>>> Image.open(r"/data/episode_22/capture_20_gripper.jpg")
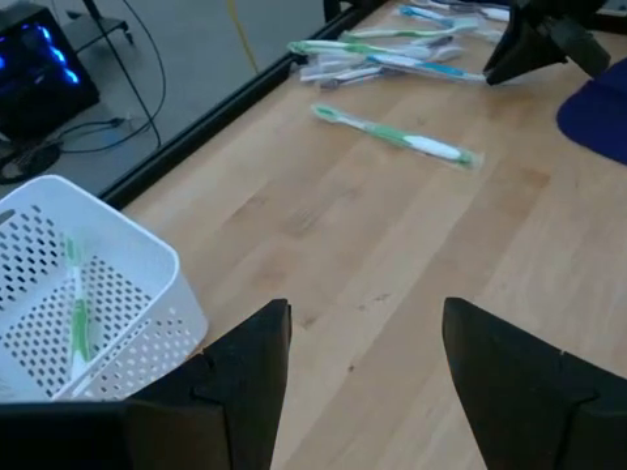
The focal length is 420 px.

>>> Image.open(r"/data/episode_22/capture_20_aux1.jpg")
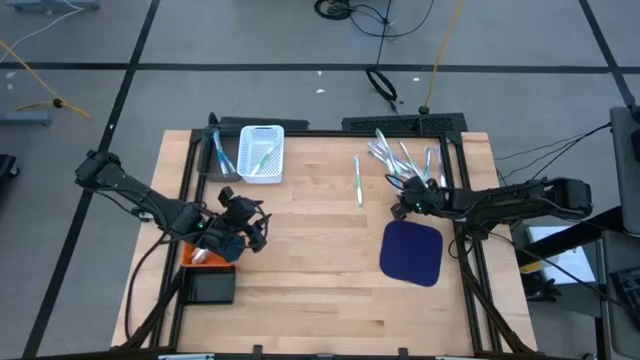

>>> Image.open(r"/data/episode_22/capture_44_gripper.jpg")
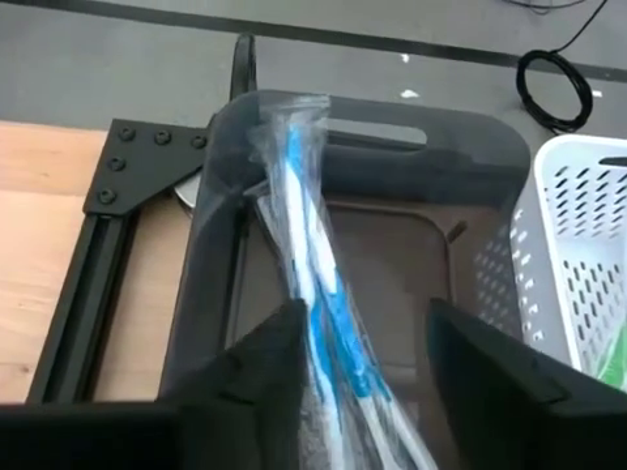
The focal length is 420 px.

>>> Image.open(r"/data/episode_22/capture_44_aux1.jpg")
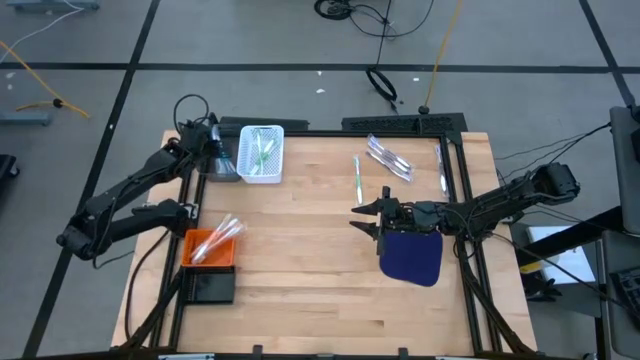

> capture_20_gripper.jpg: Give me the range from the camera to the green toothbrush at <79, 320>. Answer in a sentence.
That's 34.8 cm.
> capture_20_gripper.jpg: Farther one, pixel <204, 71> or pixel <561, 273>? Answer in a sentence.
Pixel <204, 71> is further away.
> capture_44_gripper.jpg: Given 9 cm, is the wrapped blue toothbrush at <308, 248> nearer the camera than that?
No
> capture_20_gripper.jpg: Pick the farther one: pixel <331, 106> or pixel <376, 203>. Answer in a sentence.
Pixel <331, 106> is farther.
